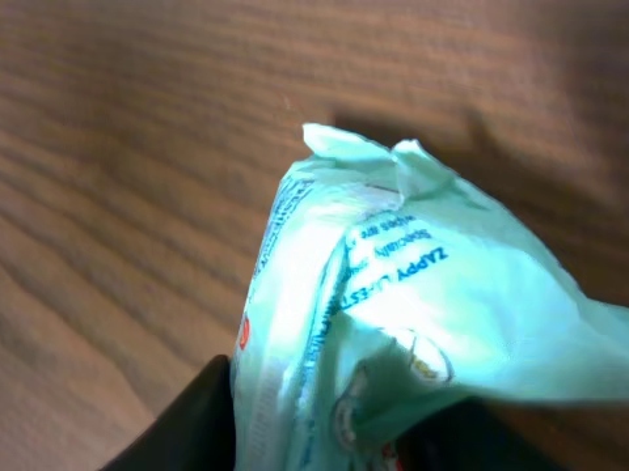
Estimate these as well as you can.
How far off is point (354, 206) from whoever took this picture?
Around 8.9 centimetres.

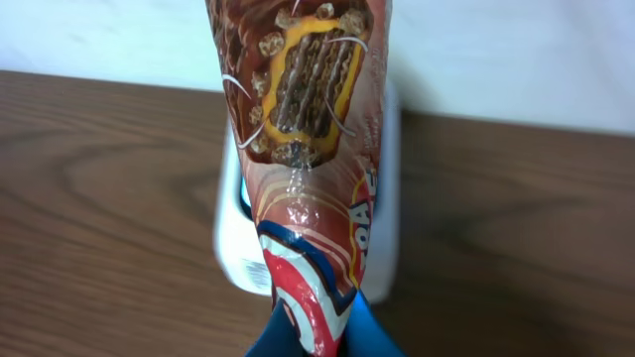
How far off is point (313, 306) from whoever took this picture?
Around 6.3 centimetres.

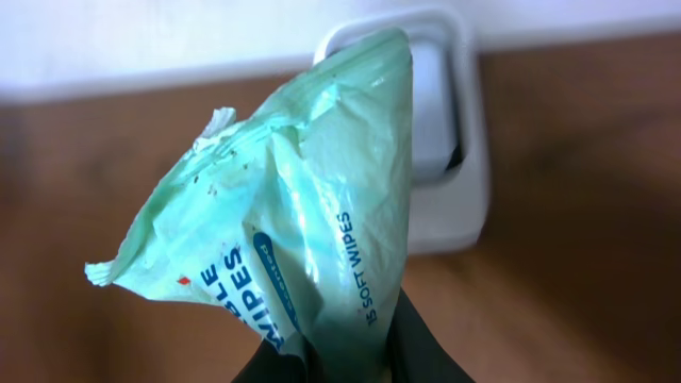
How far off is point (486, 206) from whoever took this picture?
Around 22.0 centimetres.

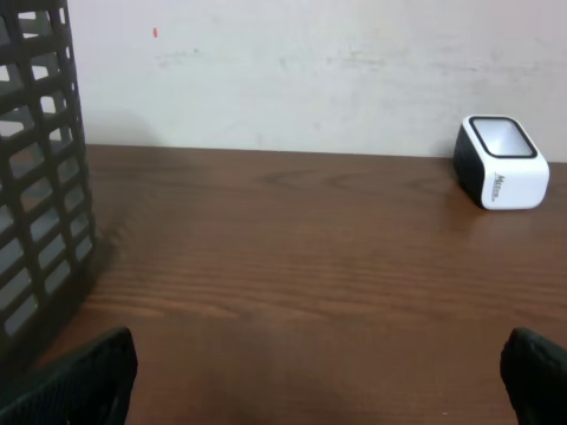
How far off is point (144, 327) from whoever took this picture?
Around 31.2 centimetres.

